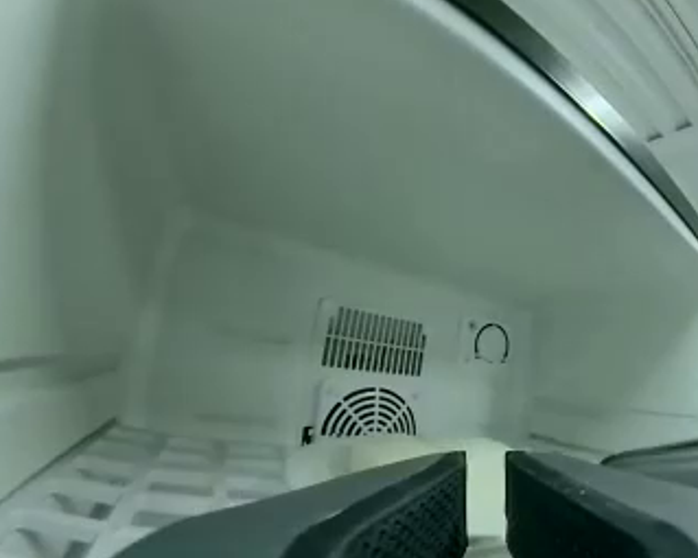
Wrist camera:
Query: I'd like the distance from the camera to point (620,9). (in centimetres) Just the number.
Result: 129.3
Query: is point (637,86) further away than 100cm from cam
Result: Yes
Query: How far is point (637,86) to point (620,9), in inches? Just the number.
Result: 28.3
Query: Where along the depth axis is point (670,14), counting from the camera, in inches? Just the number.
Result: 43.3
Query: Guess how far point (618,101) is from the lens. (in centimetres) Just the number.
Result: 192.5
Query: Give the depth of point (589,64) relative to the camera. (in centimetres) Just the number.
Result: 175.2
